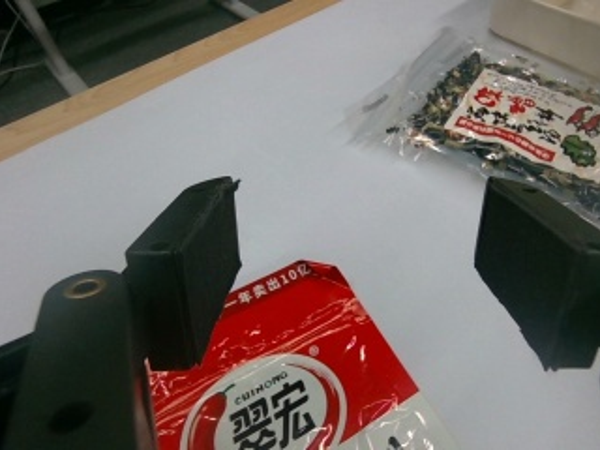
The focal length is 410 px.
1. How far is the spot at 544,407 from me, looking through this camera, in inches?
8.1
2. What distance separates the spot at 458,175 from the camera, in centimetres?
30.5
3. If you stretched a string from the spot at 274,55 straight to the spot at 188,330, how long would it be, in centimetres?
38.9
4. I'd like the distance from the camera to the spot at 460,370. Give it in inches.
8.7
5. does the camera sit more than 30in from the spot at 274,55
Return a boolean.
false
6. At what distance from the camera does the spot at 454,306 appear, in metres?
0.243
